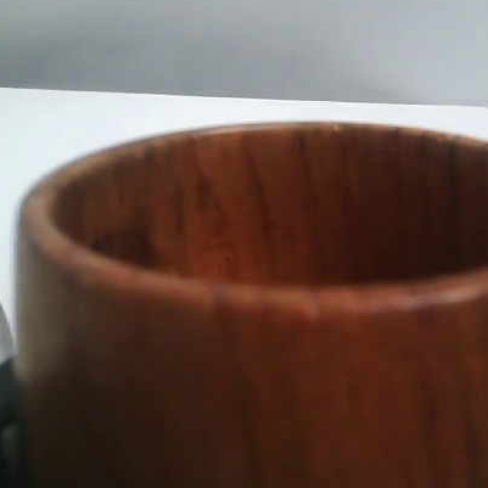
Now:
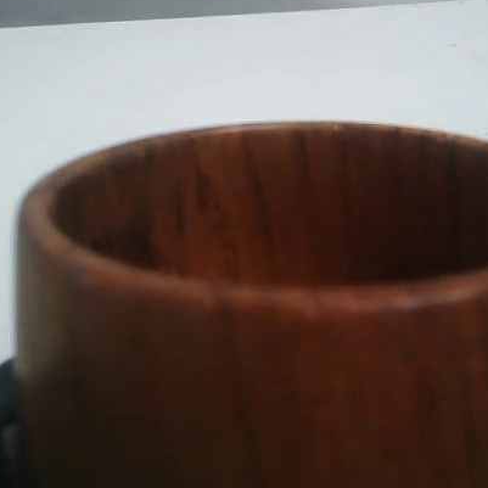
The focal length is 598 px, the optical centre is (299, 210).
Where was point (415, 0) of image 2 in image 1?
[482, 104]
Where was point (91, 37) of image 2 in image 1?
[182, 111]
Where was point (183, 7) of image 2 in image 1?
[264, 89]
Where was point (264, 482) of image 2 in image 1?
on the gripper
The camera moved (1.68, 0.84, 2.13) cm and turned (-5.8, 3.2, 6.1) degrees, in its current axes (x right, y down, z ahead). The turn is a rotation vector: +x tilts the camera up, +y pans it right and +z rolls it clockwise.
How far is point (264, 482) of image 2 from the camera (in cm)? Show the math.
Same point in image 1: it moves with the camera, so can't triangulate
Estimated depth: about 5.9 cm
